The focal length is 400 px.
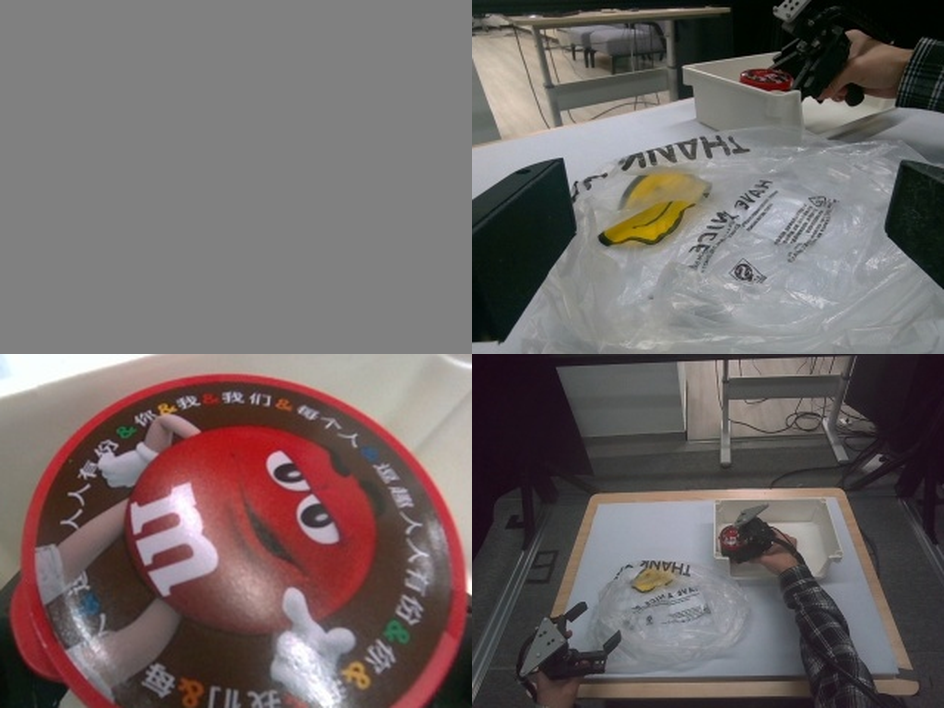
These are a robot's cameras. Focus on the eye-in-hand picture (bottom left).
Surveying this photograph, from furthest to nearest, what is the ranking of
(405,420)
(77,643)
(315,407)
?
(405,420)
(315,407)
(77,643)

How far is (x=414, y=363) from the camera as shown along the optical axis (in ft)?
0.460

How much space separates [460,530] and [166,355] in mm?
137

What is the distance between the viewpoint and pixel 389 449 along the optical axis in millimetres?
66

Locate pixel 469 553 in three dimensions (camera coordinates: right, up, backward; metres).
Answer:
(0.090, -0.009, -0.167)

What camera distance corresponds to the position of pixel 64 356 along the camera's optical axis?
18.7 centimetres

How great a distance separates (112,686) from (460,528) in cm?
16.0

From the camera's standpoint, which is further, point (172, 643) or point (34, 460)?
point (34, 460)

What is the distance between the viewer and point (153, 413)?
6.2cm

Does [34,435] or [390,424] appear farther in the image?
[390,424]

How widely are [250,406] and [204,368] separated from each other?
0.031 metres

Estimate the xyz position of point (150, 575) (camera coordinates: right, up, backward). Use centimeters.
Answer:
(-1.1, -0.6, -5.0)

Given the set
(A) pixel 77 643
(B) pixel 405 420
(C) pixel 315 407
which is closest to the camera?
(A) pixel 77 643

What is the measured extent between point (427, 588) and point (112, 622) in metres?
0.041

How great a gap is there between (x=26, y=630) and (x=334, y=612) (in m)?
0.045

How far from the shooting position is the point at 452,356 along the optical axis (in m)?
0.139

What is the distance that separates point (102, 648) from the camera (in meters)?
0.046

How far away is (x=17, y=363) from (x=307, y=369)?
5.79 inches

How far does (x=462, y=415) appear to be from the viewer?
0.499 feet

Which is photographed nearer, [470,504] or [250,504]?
[250,504]

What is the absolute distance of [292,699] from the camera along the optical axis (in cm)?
4.6

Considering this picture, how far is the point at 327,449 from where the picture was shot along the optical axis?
0.207ft

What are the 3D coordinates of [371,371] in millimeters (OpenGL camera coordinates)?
(41, 49, -129)
